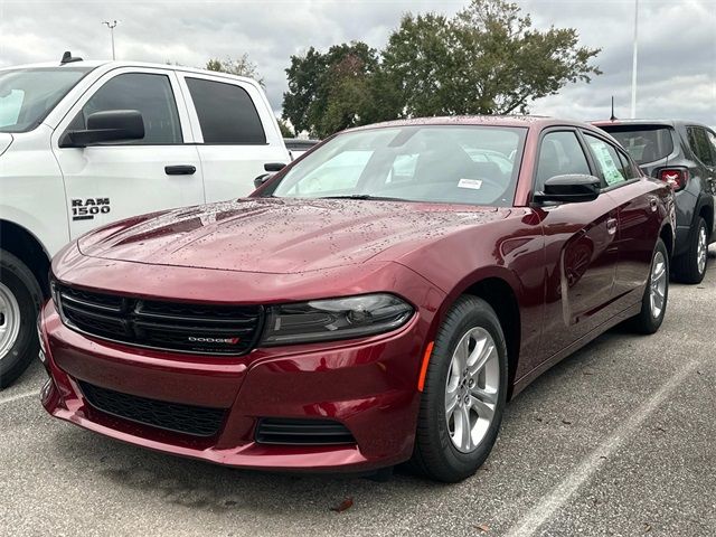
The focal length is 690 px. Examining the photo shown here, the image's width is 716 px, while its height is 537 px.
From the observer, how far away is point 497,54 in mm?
39938

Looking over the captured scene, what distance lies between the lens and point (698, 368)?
4.31 metres

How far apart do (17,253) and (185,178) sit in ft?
4.00

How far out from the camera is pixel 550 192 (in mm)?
3348

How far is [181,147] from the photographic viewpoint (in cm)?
482

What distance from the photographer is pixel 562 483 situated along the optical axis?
277 cm

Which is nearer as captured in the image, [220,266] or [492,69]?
[220,266]

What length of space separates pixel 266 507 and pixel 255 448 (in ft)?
1.14

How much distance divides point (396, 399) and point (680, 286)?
576cm

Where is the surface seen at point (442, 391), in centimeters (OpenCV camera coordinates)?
(31, 45, 253)

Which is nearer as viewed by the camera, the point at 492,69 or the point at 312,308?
the point at 312,308

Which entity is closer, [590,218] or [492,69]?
[590,218]

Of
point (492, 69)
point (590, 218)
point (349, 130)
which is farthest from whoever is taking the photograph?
point (492, 69)

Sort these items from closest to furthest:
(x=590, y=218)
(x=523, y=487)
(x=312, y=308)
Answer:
(x=312, y=308), (x=523, y=487), (x=590, y=218)

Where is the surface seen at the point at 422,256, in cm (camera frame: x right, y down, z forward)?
(24, -4, 253)

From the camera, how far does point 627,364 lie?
439 cm

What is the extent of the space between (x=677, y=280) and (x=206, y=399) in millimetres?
6369

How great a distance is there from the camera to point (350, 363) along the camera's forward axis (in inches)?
89.9

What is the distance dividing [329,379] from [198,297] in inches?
20.6

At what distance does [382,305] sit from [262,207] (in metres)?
1.31

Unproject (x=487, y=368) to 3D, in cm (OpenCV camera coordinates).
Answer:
(55, 42, 290)

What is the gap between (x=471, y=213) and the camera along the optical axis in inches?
123

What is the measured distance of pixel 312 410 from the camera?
2.30 m
